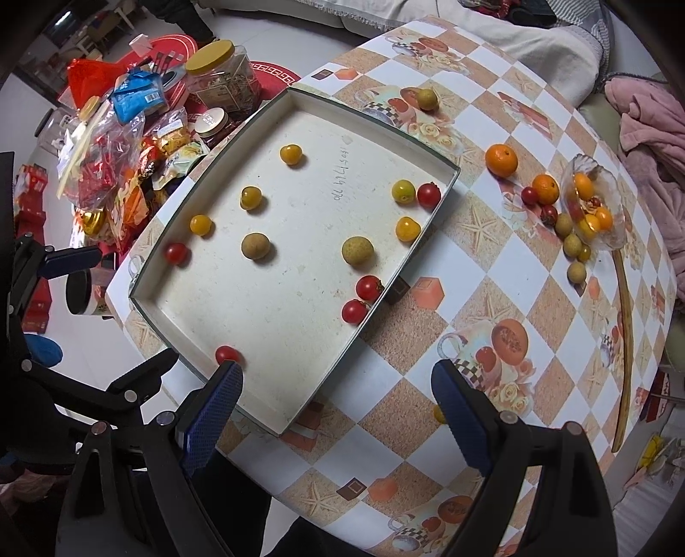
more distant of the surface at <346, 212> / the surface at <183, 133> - The surface at <183, 133>
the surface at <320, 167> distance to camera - 24.6 cm
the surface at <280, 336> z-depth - 23.3 cm
